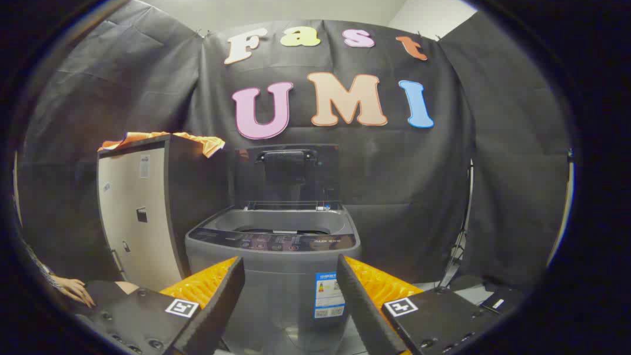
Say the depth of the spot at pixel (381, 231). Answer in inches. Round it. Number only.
30
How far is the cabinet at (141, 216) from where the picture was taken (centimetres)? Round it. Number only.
29
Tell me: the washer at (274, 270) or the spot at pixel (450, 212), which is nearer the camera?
washer at (274, 270)
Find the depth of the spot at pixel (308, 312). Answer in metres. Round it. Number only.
0.30
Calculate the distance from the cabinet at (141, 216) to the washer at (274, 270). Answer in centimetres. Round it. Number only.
33
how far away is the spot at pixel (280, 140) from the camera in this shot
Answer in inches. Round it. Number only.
31
